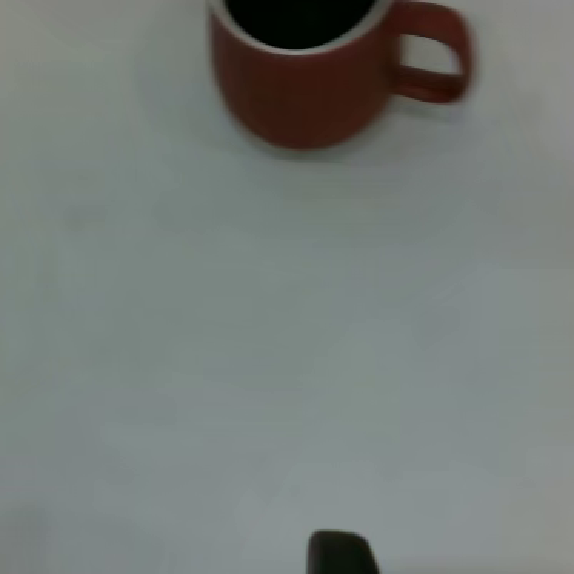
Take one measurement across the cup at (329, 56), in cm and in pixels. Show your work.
Real size ≈ 12.1 cm
Endpoints: (211, 56), (473, 56)
Size in the image = 473 - 211 = 262 px
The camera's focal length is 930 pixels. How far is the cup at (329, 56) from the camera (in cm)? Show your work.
Depth = focal length * real size / size in the image = 930 * 12.1 / 262 = 43.0 cm
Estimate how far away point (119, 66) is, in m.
0.50
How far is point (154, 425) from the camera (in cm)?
44.6
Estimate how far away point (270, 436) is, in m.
0.44
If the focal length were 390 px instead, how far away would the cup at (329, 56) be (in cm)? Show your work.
Depth = focal length * real size / size in the image = 390 * 12.1 / 262 = 18.0 cm
